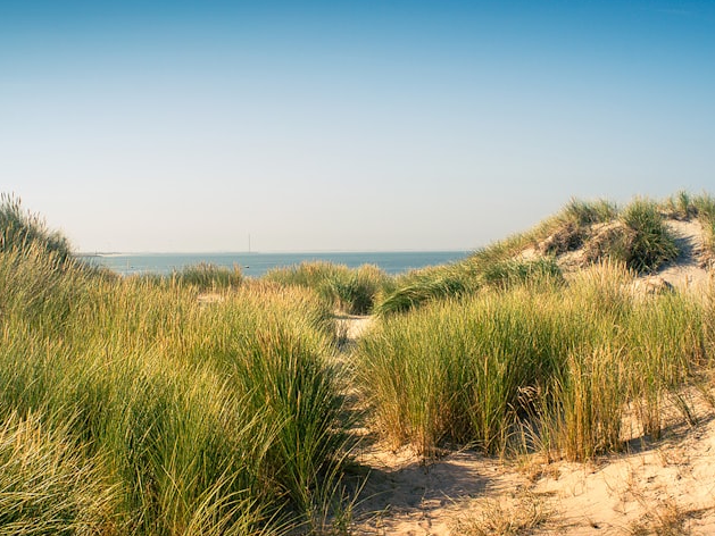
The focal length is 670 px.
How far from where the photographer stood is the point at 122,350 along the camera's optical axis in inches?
180

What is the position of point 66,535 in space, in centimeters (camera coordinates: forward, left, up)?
(226, 100, -92)

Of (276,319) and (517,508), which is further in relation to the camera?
(276,319)

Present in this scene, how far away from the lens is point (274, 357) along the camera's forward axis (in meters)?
4.68

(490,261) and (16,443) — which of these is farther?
(490,261)

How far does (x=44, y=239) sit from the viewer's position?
11131mm

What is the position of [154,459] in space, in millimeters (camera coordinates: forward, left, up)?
(3238, 996, -939)

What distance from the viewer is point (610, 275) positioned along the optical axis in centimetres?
813

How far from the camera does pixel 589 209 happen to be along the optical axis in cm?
1360

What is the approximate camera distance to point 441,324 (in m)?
6.07

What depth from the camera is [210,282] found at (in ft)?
52.5

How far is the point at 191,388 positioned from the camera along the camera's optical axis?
377cm

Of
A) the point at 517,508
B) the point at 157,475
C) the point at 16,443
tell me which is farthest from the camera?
the point at 517,508

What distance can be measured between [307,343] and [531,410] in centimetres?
198

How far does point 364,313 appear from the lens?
1503cm

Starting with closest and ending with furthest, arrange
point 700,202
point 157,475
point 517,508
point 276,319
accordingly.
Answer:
point 157,475
point 517,508
point 276,319
point 700,202

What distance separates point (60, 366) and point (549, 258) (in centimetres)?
941

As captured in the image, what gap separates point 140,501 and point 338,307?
39.1ft

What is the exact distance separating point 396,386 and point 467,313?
3.85ft

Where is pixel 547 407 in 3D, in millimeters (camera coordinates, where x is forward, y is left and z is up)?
(5424, -1533, -1130)

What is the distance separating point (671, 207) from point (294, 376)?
10.6 metres

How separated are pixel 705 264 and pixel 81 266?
9803 mm
